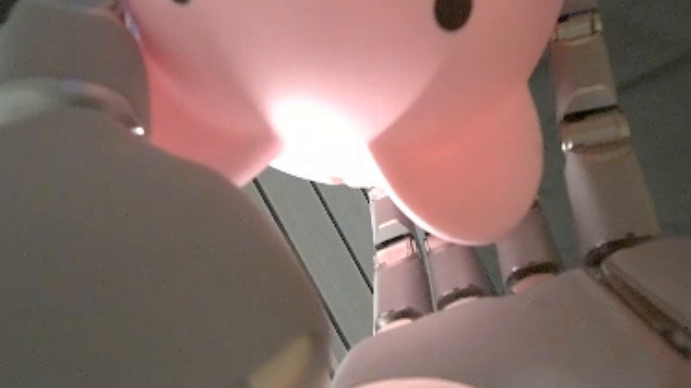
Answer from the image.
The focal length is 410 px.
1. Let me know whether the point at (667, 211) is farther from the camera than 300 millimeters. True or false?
true
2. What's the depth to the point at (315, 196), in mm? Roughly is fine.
1441
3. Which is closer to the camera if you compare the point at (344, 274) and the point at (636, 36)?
point at (636, 36)
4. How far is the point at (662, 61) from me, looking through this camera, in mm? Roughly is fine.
455
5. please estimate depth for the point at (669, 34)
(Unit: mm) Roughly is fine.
442
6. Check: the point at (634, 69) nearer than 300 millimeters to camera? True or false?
false
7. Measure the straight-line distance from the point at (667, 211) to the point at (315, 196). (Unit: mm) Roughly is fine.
1079
